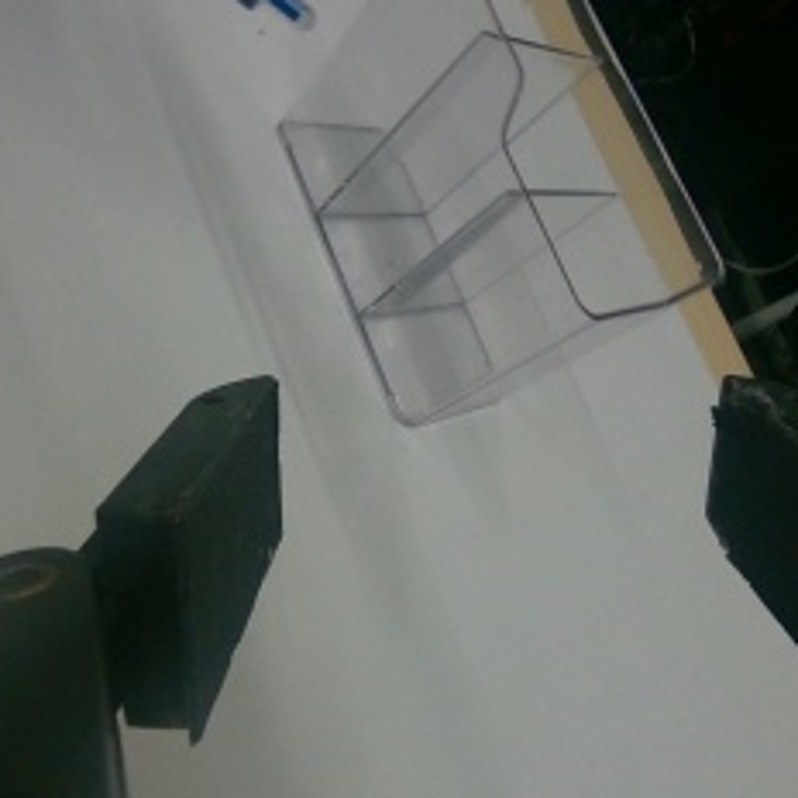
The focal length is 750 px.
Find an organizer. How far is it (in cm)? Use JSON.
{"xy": [493, 259], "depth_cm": 21.0}
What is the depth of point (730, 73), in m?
1.945
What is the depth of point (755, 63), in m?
1.897
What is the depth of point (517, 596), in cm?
25.5
